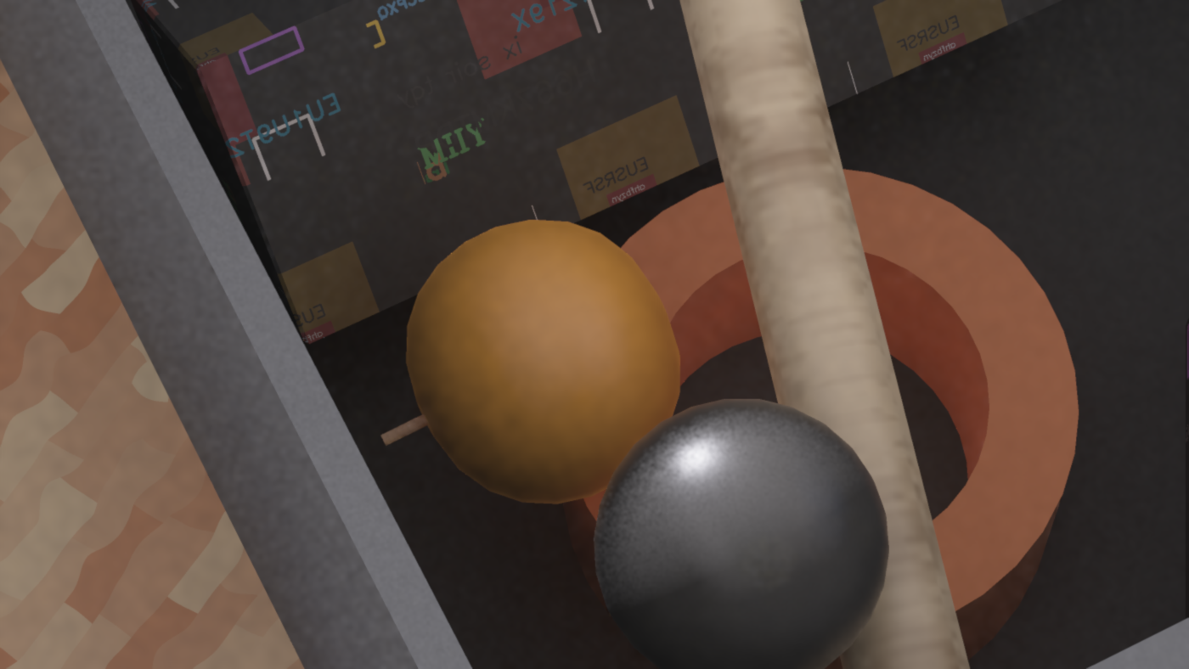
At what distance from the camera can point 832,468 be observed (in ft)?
2.180

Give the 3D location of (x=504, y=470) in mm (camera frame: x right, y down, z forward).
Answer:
(-19, 29, 741)

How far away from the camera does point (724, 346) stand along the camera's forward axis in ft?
2.767

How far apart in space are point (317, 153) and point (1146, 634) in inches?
8.70

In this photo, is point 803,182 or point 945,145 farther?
point 945,145

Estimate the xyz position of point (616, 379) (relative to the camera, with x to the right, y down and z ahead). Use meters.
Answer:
(0.004, 0.009, 0.733)

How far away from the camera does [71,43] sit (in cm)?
68.1

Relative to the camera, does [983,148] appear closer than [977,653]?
No

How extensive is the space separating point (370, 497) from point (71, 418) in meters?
0.259

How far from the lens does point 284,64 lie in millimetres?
771

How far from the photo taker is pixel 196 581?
2.705ft

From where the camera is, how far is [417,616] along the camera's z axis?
58.8 cm

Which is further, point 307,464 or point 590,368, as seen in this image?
point 590,368

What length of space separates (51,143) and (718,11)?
19.2 cm

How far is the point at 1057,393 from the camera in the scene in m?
0.789

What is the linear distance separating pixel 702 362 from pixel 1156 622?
12.3 cm

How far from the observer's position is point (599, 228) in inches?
33.80
